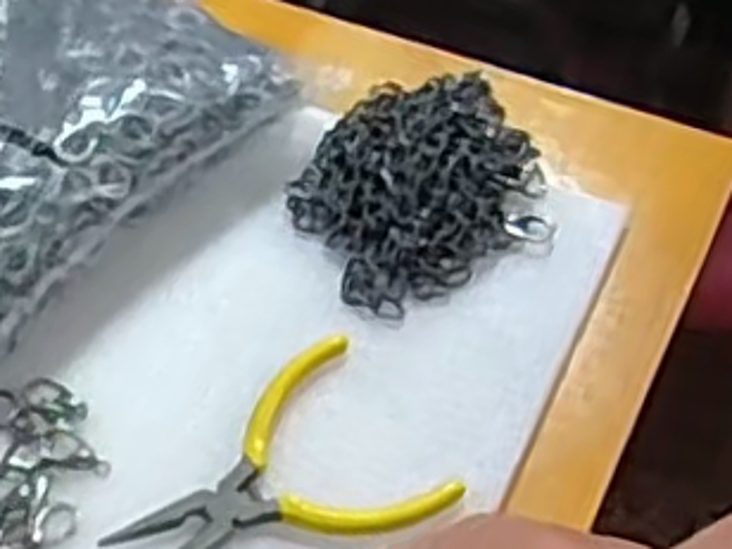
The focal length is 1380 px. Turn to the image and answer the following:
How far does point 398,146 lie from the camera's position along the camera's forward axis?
57.8 cm

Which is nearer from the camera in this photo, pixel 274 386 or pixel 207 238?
pixel 274 386

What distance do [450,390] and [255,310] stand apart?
0.281 feet

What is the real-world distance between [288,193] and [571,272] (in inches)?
4.86

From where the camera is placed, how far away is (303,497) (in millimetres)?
502

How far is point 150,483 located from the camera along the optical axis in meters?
0.507

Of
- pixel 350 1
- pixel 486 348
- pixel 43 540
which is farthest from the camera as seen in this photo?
pixel 350 1

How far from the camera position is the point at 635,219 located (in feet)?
1.960

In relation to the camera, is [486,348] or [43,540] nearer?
[43,540]

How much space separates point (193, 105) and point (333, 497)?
17.4cm

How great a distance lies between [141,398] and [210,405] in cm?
2.7

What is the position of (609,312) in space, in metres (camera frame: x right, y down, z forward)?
(0.100, 0.015, 0.573)

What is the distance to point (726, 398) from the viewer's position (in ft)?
3.708

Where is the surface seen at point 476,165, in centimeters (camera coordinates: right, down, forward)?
(4.7, -4.7, 58.9)

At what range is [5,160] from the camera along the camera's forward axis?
0.533m

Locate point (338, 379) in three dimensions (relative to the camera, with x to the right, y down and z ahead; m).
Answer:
(-0.011, 0.040, 0.536)

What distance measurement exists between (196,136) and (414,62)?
15.4cm

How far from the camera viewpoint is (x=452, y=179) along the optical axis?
1.904ft

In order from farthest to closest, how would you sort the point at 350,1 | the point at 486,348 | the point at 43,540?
1. the point at 350,1
2. the point at 486,348
3. the point at 43,540

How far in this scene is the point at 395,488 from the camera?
1.671ft

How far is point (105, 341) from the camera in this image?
548 mm

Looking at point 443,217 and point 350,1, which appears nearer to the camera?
point 443,217
